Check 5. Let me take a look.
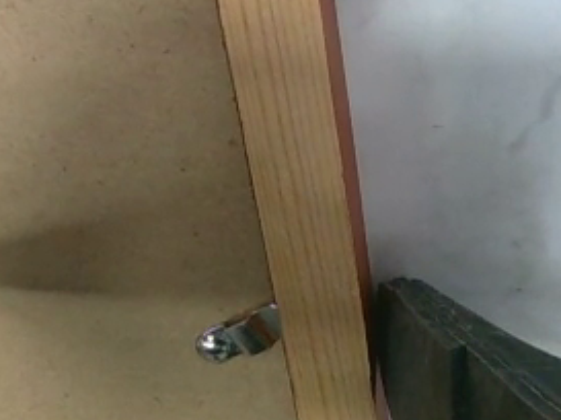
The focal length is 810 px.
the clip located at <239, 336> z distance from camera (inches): 6
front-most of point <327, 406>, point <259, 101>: point <259, 101>
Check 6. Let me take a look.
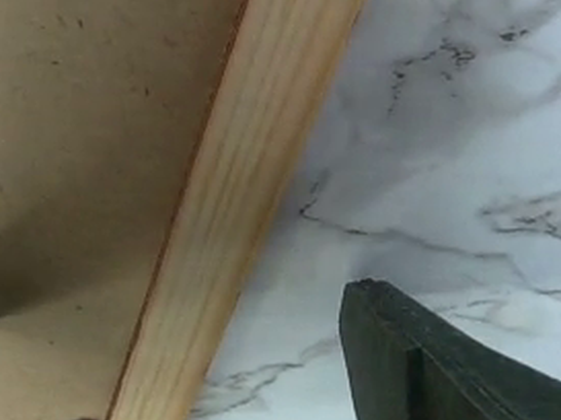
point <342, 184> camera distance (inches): 6
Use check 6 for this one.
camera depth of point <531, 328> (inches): 6
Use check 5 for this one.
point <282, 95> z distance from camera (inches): 5
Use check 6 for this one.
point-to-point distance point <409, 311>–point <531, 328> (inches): 2
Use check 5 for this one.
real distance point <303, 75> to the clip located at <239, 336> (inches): 2
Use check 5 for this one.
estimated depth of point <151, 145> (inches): 6
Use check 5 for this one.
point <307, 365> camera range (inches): 6
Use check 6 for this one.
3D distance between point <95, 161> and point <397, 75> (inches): 2
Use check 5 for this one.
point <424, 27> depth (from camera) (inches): 5
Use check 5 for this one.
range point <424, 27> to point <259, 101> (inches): 1
